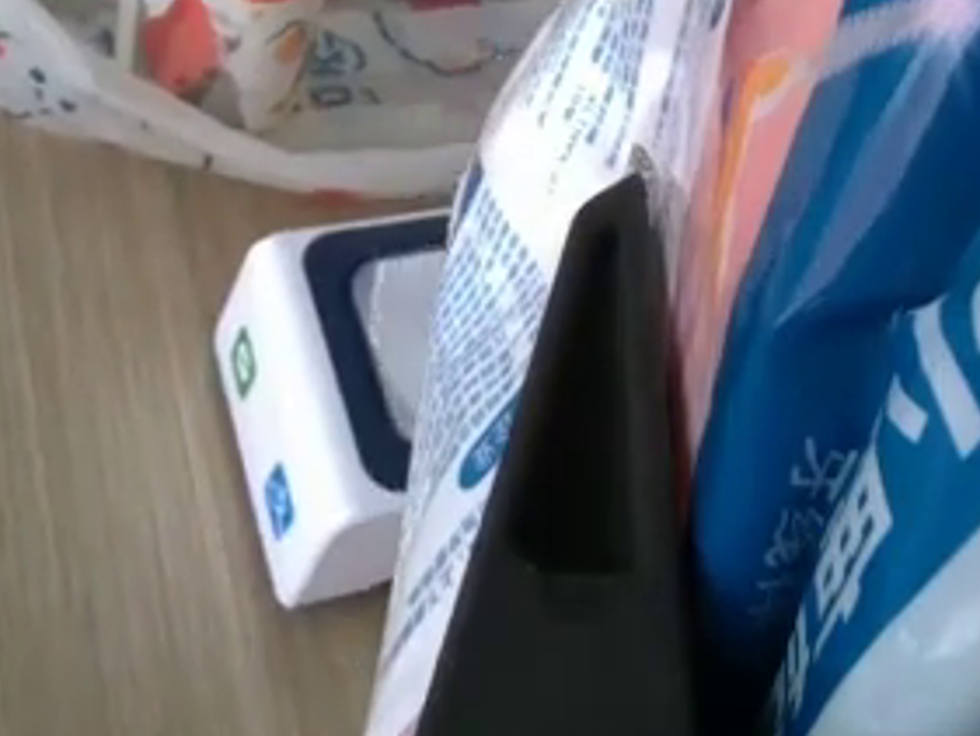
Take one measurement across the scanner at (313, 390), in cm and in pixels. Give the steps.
Real size ≈ 10.7 cm
Endpoints: (279, 599), (341, 224)
Apparent size = √((341 − 279)² + (599 − 224)²) = 380 px
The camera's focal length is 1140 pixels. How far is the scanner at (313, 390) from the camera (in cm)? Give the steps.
Distance from the camera = focal length × real size ÷ apparent size = 1140 × 10.7 ÷ 380 = 32.1 cm
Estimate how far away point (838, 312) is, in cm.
6.4
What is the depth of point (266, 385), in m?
0.323
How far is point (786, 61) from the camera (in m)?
0.072
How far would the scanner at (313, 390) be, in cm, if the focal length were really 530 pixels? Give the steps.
Distance from the camera = focal length × real size ÷ apparent size = 530 × 10.7 ÷ 380 = 14.9 cm
